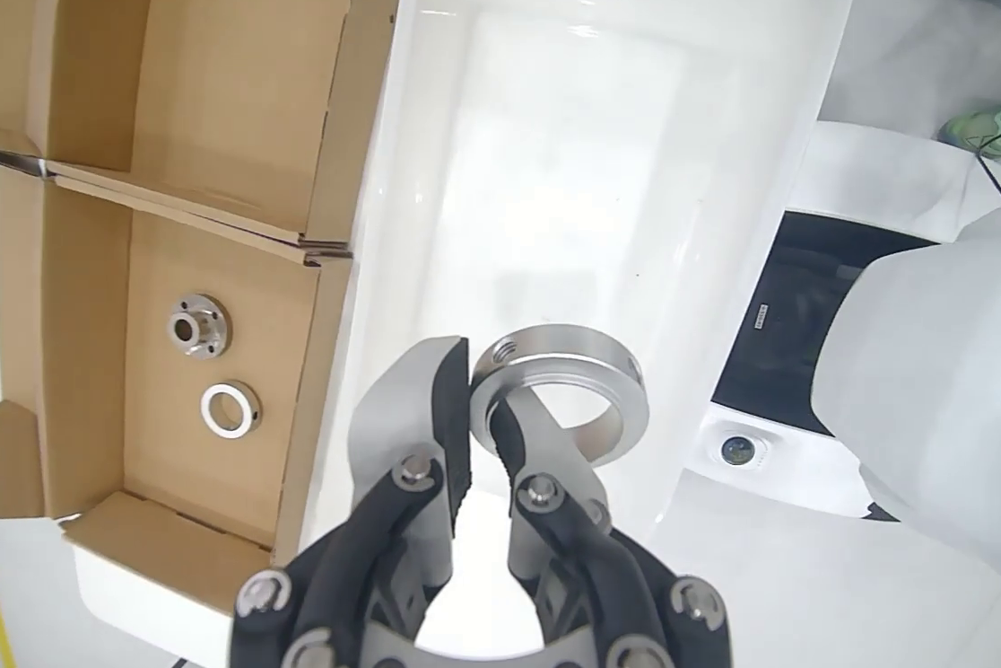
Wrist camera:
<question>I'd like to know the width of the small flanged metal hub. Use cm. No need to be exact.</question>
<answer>~5 cm</answer>
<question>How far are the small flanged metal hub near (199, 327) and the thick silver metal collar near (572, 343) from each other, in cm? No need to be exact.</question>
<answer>~34 cm</answer>
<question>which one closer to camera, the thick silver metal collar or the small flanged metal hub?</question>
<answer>the thick silver metal collar</answer>
